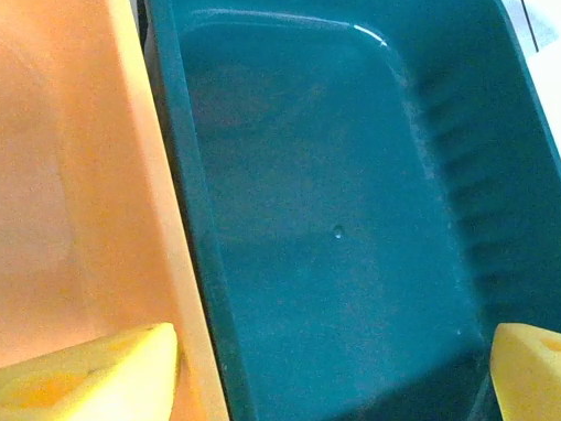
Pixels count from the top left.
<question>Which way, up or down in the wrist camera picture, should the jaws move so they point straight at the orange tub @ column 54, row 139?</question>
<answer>up</answer>
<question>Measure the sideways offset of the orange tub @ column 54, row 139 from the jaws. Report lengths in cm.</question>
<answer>left by 9.3 cm</answer>
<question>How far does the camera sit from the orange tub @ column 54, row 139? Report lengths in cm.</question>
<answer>14.5 cm</answer>
